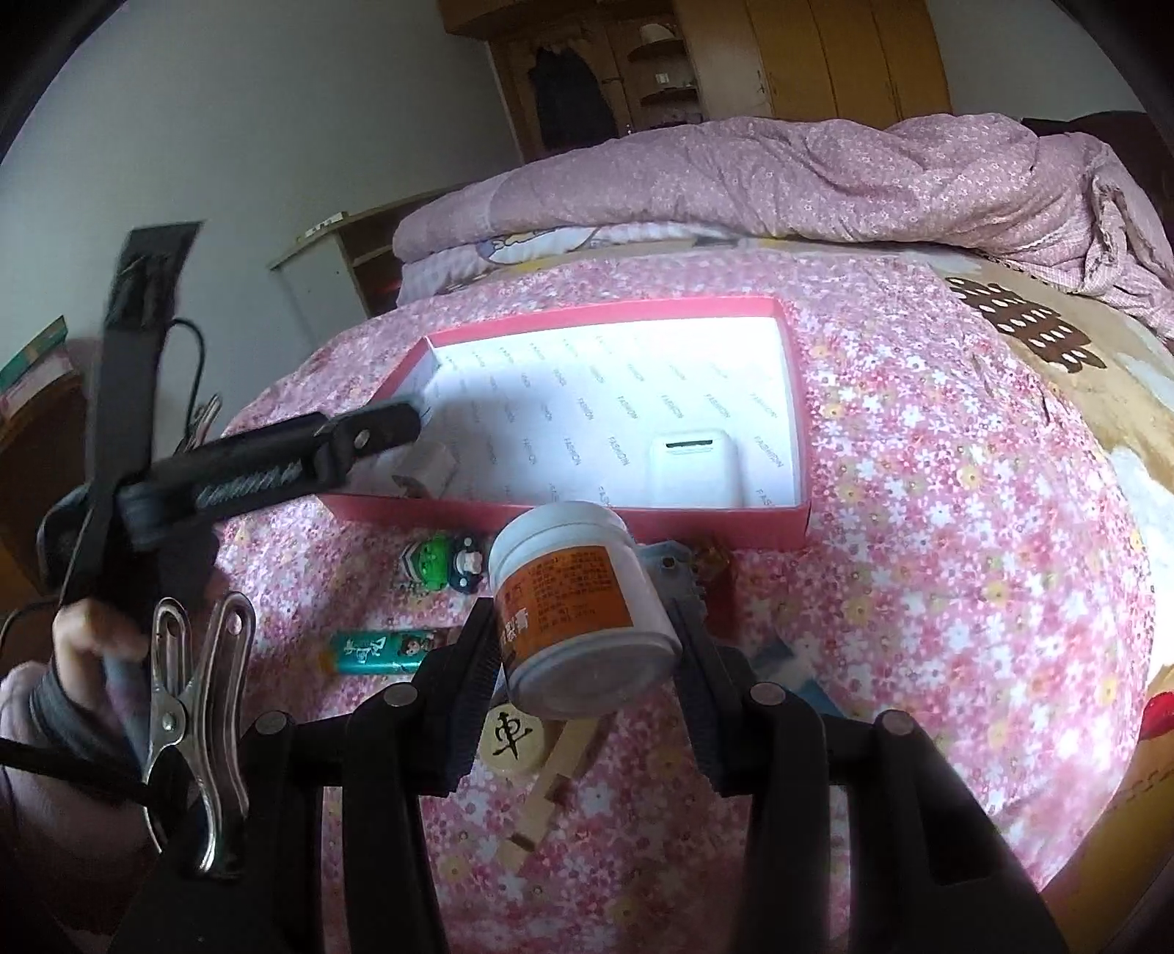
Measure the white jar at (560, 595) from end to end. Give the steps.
Physical size ≈ 5.4 cm
Edges: (523, 513), (613, 710)
Size in the image = √((613 - 523)² + (710 - 513)²) = 217 px
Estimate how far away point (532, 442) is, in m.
0.267
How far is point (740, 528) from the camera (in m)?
0.174
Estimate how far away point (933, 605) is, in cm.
14.3
